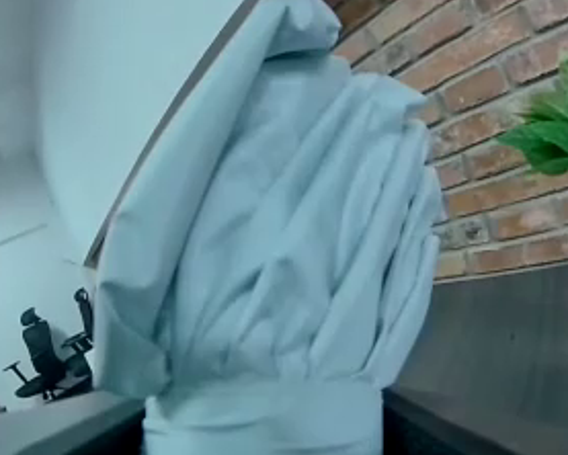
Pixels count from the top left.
Calculate the distance from the umbrella at [269, 312] to the point at [404, 238]. In inches, please.

Around 2.0 inches.

I'm trying to figure out how much farther back the point at [519, 324] is than the point at [404, 238]. Any idea? In inches, please.

Around 10.9 inches.

Tell me how far into the scene the umbrella at [269, 312] sits, measured from the camera. In inches, please.

Around 3.2 inches.

